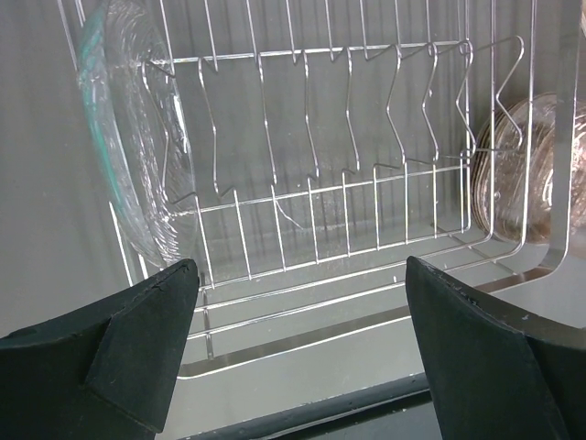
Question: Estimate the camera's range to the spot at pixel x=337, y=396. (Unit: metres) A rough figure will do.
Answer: Close to 0.38 metres.

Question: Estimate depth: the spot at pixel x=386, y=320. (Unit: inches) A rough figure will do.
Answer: It's roughly 10 inches from the lens.

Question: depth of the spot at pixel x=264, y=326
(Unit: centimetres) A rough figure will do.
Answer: About 34 centimetres from the camera.

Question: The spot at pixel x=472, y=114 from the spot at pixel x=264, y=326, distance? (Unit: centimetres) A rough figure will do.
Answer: It comes to 29 centimetres.

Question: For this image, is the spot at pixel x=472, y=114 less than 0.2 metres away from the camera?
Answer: nope

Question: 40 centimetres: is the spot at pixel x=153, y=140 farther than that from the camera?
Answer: nope

